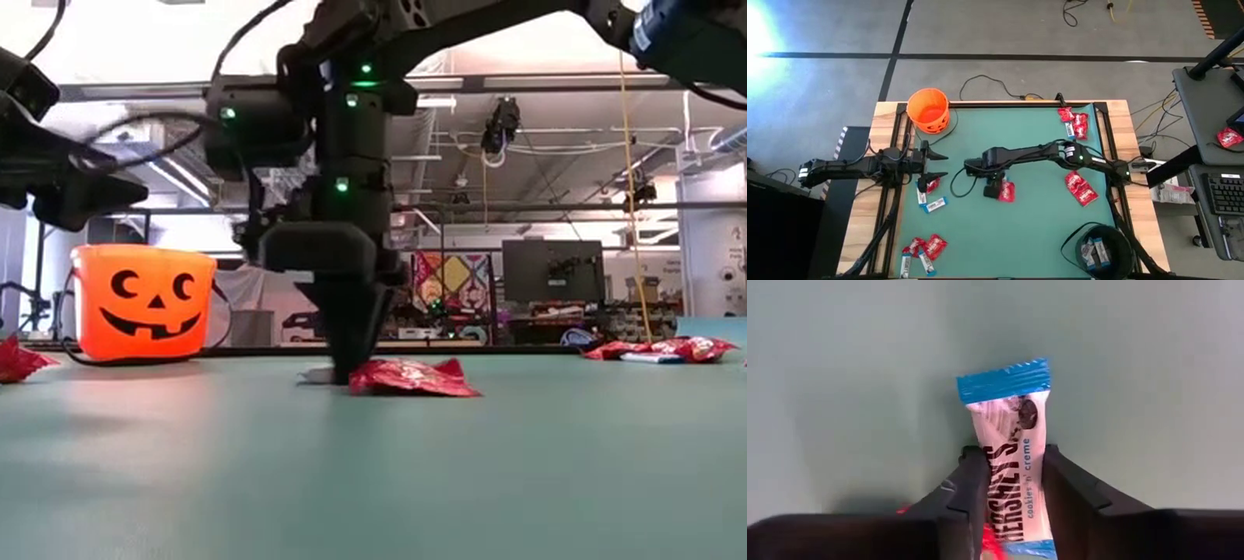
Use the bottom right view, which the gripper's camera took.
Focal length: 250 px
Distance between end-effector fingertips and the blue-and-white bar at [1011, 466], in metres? 0.015
